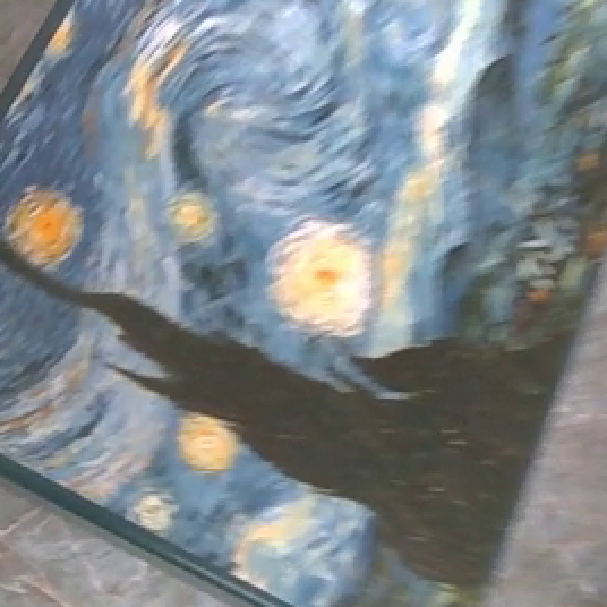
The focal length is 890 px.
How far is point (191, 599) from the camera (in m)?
0.234
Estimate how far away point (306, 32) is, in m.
0.176
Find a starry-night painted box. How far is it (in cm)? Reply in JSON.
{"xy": [243, 288], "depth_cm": 16.5}
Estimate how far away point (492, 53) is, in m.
0.192
